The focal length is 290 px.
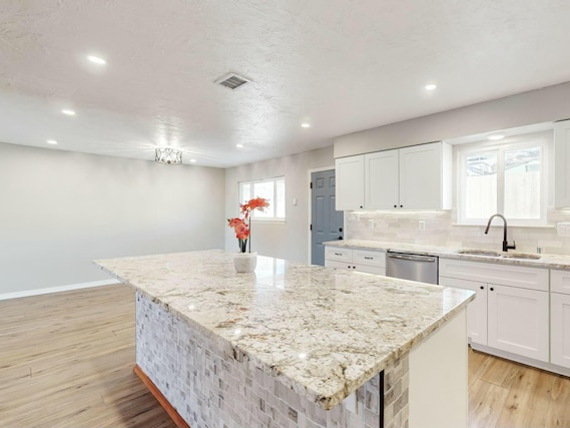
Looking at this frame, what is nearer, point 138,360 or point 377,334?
point 377,334

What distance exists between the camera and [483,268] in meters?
2.64

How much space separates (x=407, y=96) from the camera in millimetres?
2733

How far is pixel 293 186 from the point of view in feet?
17.8

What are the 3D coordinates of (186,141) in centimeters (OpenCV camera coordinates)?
(-147, -108, 445)

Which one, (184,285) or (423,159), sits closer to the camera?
(184,285)

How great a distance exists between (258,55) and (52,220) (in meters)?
4.86

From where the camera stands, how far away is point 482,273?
8.69 ft

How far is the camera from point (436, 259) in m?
2.93

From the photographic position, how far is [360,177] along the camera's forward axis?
12.8ft

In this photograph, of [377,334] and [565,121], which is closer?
[377,334]

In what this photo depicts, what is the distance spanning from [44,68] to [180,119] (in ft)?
4.38

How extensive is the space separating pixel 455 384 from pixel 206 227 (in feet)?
20.3

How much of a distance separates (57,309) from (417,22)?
17.2ft

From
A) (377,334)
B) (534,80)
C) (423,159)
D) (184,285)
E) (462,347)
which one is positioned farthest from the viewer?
(423,159)

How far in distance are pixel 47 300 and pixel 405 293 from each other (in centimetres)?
534

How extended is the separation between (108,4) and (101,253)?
16.2 feet

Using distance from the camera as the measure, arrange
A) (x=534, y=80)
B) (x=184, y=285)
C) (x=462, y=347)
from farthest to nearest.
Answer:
(x=534, y=80), (x=184, y=285), (x=462, y=347)

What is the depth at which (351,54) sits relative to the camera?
2.03 metres

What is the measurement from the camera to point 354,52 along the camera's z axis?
200cm

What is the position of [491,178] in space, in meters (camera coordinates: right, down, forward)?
(2.26, -0.38, 3.20)

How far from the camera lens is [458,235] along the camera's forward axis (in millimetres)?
3314

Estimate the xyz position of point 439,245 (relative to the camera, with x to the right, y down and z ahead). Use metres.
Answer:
(1.82, 0.37, 3.45)
